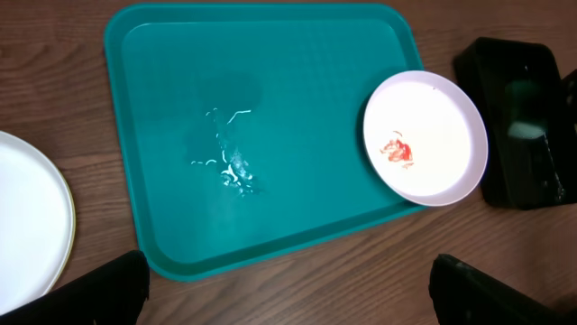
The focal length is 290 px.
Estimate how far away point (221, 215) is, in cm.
31.6
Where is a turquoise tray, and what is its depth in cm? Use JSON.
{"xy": [245, 80], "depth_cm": 35.7}
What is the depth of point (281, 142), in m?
0.355
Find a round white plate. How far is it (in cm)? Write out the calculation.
Location: (421, 114)
Edges: (376, 89), (474, 187)
Apparent size = √((474 - 376)² + (187 - 89)²) = 139 px
Real size ≈ 18.6 cm
Distance from the camera = focal length · real size / apparent size = 290 · 18.6 / 139 = 38.8 cm
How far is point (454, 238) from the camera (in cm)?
40.9
